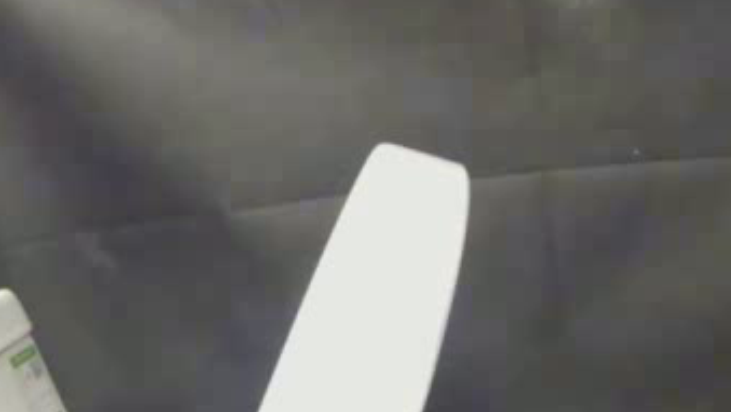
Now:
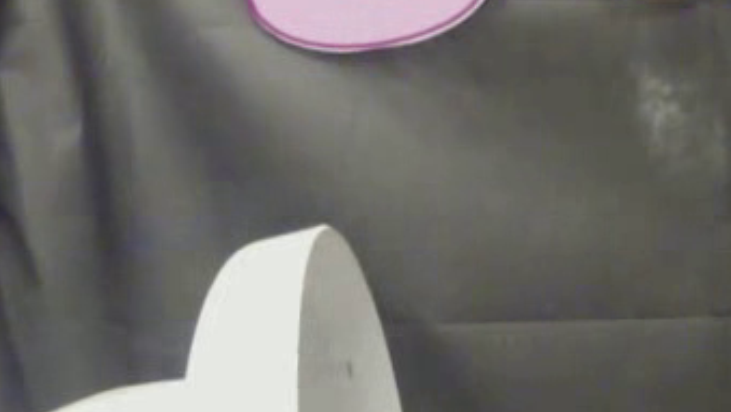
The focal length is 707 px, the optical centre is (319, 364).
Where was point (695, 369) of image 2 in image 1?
[513, 233]
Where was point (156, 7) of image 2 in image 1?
out of view
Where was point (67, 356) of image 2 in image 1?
out of view
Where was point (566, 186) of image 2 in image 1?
[345, 63]
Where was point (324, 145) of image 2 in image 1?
[110, 59]
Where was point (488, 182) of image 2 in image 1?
[265, 70]
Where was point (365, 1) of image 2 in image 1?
out of view
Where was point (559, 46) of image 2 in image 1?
out of view
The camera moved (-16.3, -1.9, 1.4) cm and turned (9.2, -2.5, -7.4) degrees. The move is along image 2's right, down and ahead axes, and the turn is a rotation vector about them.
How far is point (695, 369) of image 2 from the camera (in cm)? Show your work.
In image 1: (513, 233)
Lens distortion: too large to triangulate
Depth ≈ 68.3 cm
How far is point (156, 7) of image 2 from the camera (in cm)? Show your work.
In image 1: out of view, so can't triangulate
Depth ≈ 72.8 cm
